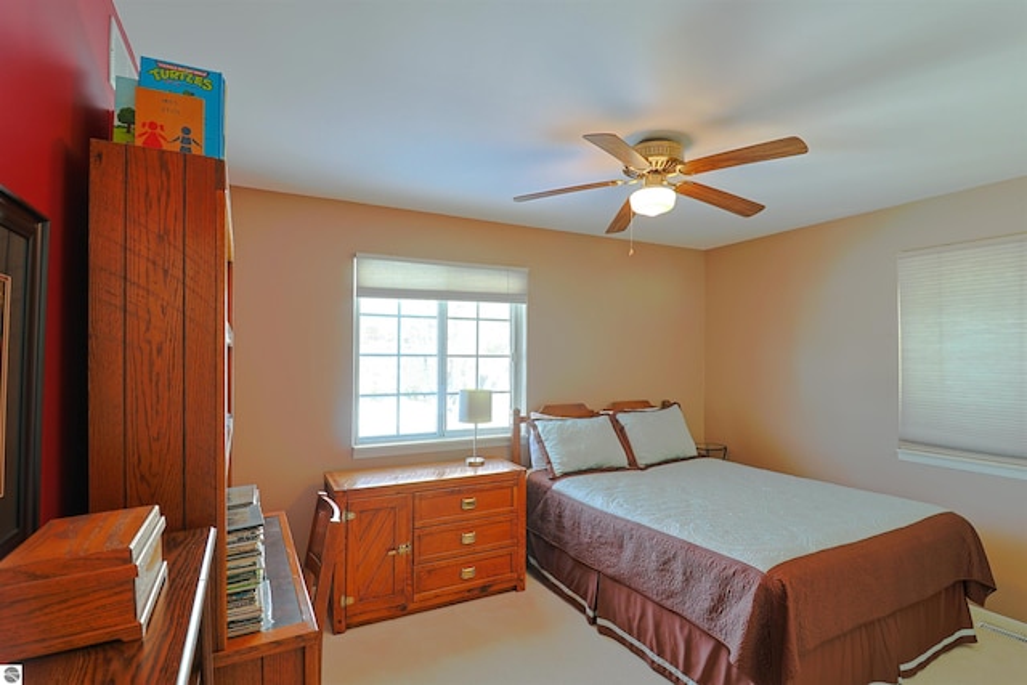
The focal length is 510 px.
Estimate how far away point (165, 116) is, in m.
1.22
